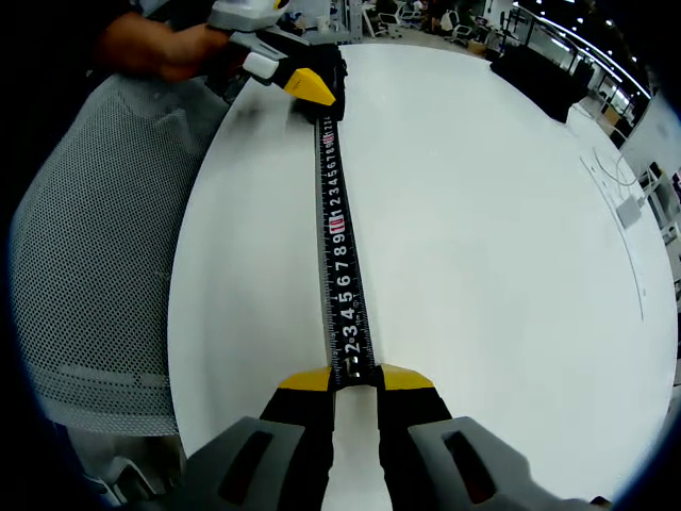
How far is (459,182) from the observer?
17.4cm

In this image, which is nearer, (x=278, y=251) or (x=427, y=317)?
(x=427, y=317)

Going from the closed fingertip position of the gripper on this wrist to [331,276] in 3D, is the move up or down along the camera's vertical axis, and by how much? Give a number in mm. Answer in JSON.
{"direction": "up", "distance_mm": 53}

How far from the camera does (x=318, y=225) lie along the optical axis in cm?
16.0

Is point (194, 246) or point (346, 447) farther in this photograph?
point (194, 246)

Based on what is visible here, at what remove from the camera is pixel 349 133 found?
0.668 feet

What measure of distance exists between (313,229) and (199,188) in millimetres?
145

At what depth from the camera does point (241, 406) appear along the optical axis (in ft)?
0.384

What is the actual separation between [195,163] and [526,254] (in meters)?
0.382

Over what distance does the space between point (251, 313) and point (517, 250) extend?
0.686 ft

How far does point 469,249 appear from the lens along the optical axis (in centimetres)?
15.0

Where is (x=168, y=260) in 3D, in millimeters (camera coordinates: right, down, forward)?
(-189, -1, 180)

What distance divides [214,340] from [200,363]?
0.078ft

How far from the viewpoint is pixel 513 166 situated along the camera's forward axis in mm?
184

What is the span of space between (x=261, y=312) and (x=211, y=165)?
0.602ft

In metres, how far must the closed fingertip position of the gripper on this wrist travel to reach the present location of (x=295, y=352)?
0.039

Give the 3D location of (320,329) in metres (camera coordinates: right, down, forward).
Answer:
(-0.018, 0.042, 0.136)

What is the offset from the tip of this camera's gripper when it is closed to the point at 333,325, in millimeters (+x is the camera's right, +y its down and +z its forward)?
(-13, -26, -1)

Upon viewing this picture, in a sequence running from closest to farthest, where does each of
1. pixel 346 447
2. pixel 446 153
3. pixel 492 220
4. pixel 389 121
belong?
pixel 346 447, pixel 492 220, pixel 446 153, pixel 389 121

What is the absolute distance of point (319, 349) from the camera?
0.430 ft

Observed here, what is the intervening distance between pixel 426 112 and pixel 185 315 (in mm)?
324

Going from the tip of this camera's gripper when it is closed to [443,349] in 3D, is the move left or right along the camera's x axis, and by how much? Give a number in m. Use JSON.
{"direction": "right", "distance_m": 0.055}

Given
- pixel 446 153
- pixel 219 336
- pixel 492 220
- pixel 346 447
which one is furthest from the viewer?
pixel 446 153

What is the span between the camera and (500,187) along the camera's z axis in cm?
17.2

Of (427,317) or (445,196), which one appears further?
(445,196)

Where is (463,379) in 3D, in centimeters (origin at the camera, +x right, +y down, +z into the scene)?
(7.3, 7.6, 11.8)

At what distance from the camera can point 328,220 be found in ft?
0.503
